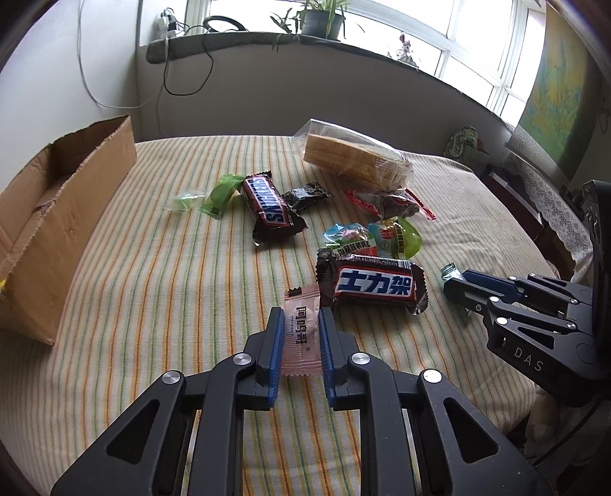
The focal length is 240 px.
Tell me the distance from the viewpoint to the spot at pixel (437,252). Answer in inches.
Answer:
approximately 7.8 inches
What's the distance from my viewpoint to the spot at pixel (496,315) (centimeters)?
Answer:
approximately 9.9 centimeters
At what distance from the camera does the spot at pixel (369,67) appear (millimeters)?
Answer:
approximately 525 millimeters
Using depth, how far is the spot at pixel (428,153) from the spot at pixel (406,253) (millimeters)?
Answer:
approximately 835 millimeters
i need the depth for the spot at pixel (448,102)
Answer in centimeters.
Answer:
approximately 61.1 centimeters
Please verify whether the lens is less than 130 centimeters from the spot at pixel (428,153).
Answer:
yep
